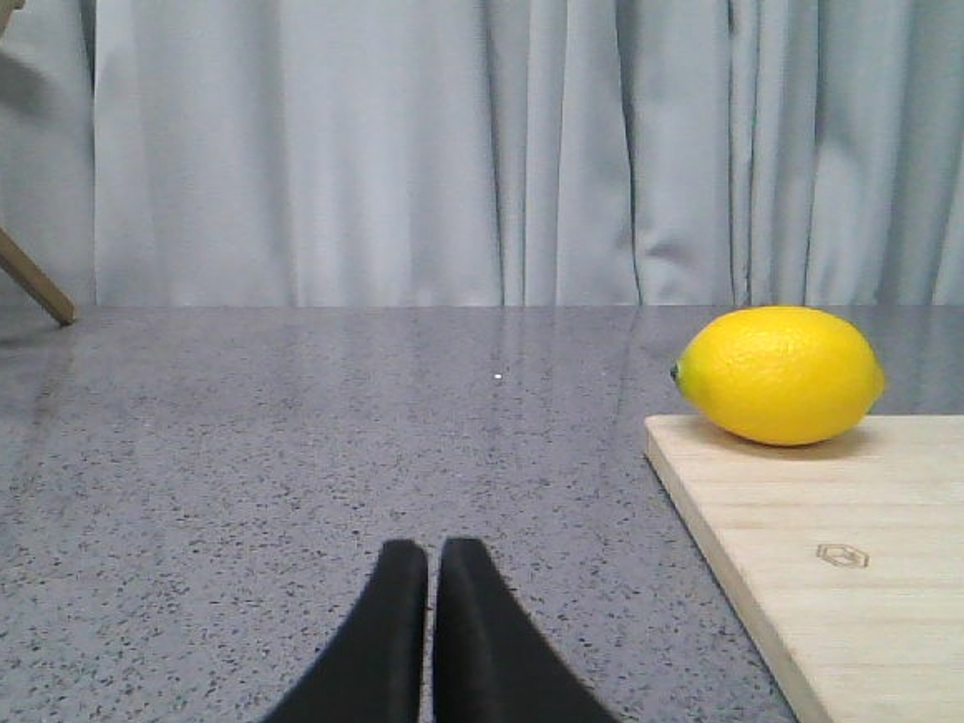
Query: Does the lemon measure wider than 4 cm across? True or false?
Result: true
